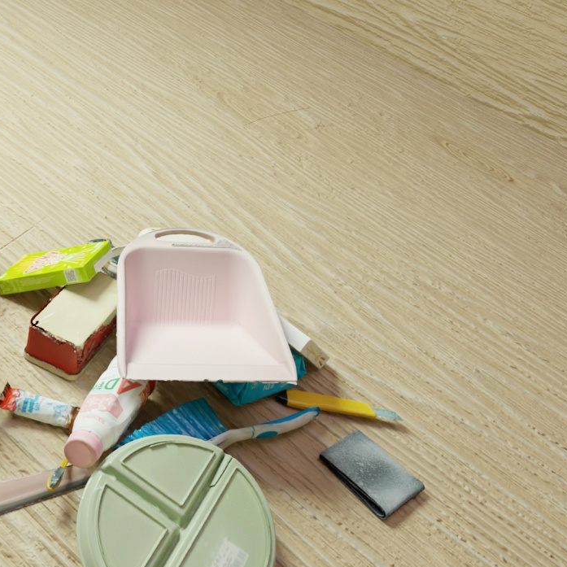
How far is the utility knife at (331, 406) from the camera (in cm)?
108.7
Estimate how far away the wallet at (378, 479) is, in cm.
100.5
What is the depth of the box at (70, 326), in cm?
103.4
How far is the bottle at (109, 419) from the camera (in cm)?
90.6
